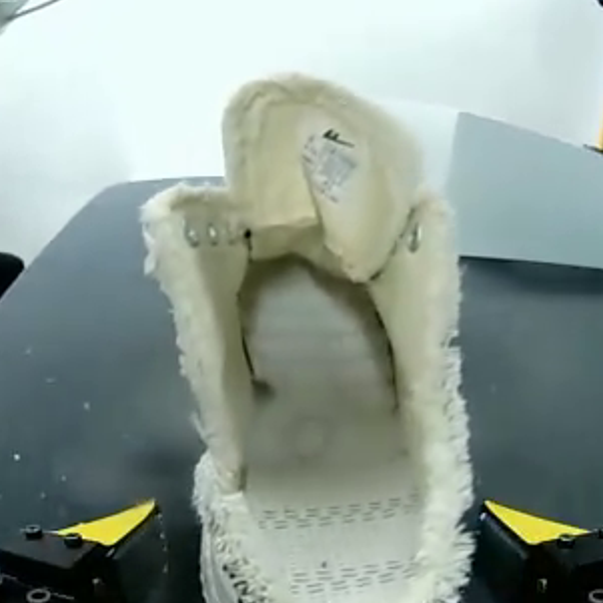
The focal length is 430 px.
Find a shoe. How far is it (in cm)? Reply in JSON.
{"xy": [323, 487], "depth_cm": 14.4}
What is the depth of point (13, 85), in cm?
96.1
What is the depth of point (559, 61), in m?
1.268
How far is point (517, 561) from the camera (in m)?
0.081
